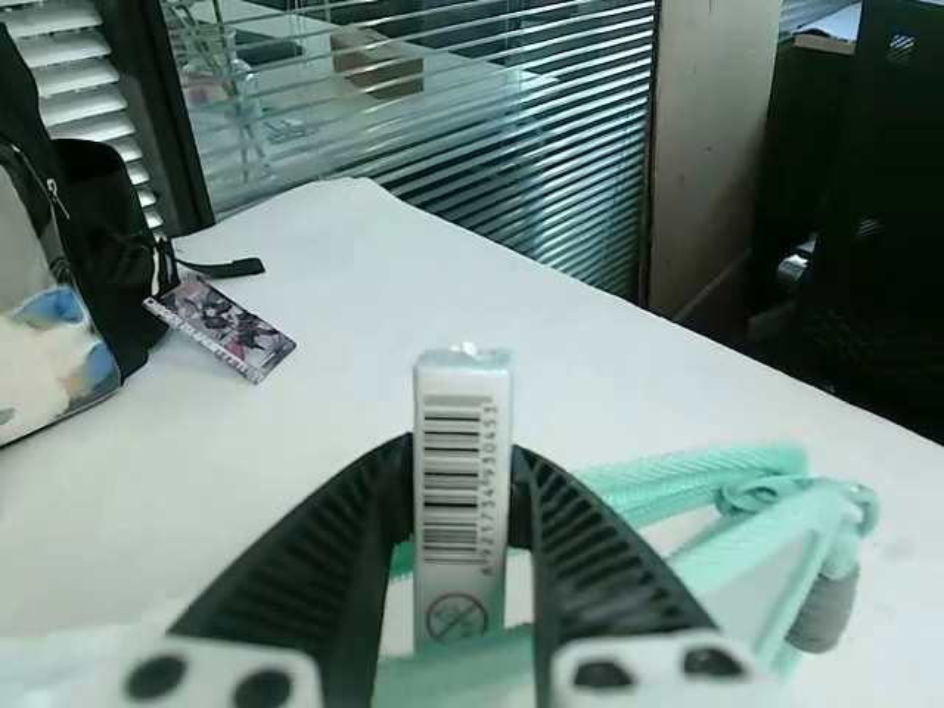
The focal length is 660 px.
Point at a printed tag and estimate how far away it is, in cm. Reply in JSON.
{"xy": [221, 328], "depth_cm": 47.2}
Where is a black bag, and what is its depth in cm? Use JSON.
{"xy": [87, 207], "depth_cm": 41.5}
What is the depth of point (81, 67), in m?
0.541
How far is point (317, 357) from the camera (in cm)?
48.3
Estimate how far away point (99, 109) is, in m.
0.560
